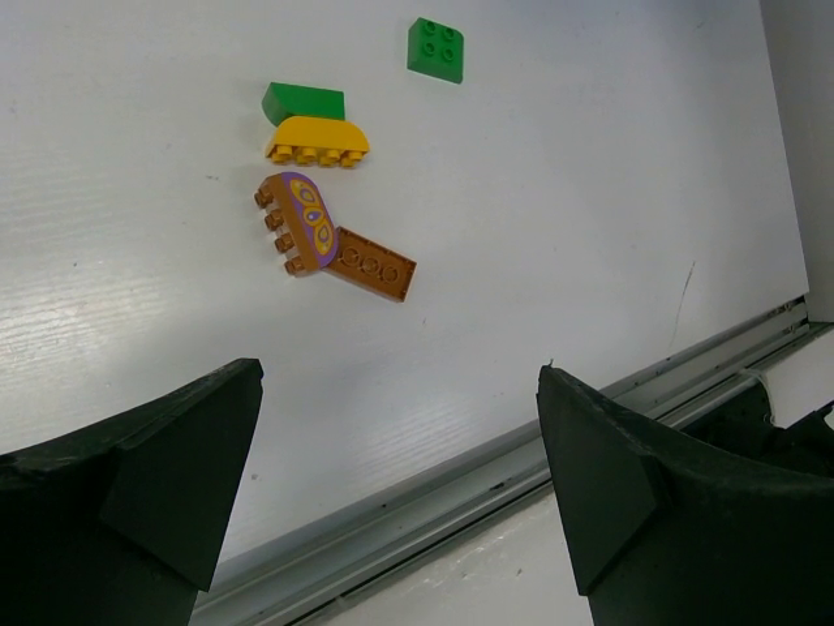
Should the hand be moved left or right to match up with the green curved brick seen at (284, 101)?
(A) left (B) right
A
How far must the jaws travel forward to reach the level of the green curved brick seen at (284, 101)?
(A) 44 cm (B) 22 cm (C) 11 cm (D) 6 cm
B
How much more forward travel do the fingers need to be level with the yellow curved brick seen at (308, 140)?
(A) 206 cm (B) 96 cm (C) 21 cm (D) 45 cm
C
